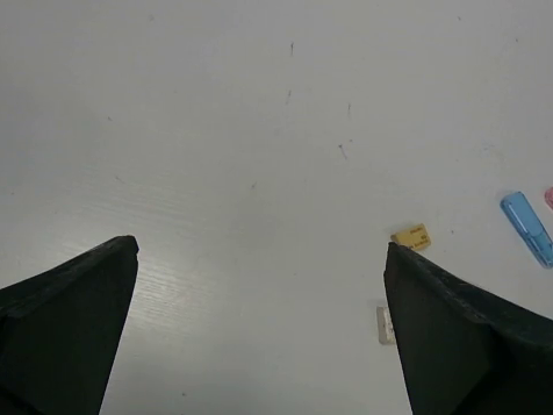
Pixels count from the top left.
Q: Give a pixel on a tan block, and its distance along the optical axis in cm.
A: (x=410, y=236), 42.8 centimetres
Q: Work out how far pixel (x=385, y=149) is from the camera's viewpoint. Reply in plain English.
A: Pixel (x=385, y=149) has a depth from the camera of 46.1 centimetres.
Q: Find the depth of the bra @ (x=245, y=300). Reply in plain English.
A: I'd need a view that shows the bra, and this one doesn't.
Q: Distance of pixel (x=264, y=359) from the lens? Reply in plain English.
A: The camera sees pixel (x=264, y=359) at a depth of 37.7 centimetres.
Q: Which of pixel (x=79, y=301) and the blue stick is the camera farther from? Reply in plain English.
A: Of pixel (x=79, y=301) and the blue stick, the one with the larger depth is the blue stick.
